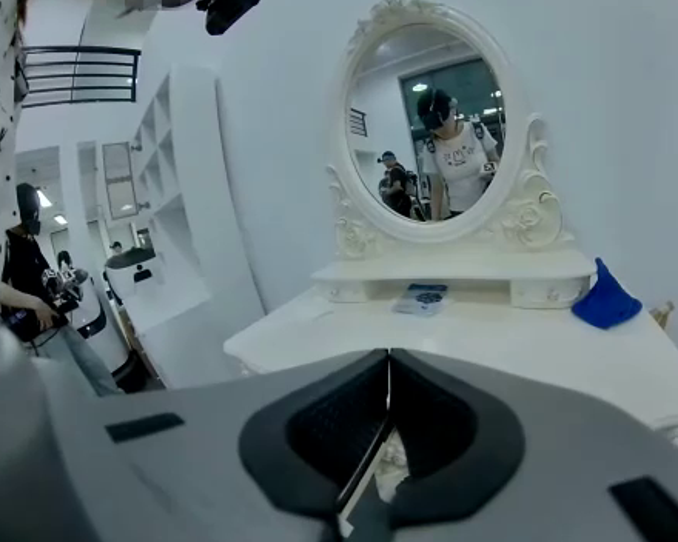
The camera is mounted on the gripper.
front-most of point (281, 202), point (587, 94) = point (587, 94)
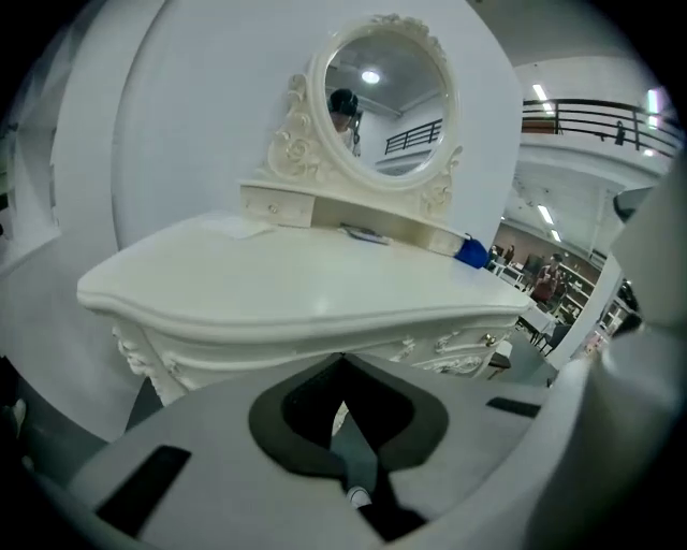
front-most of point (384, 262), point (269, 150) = point (384, 262)
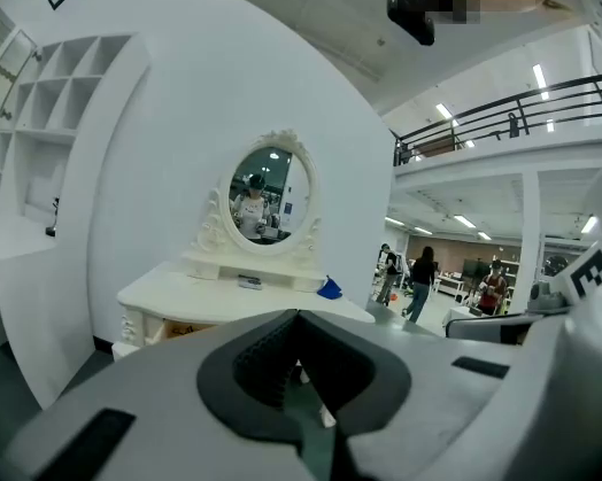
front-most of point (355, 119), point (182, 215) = point (182, 215)
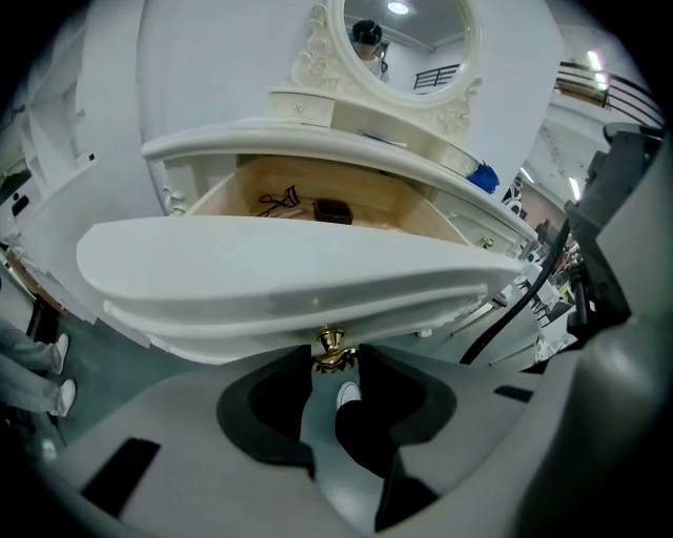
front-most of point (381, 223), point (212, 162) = point (212, 162)
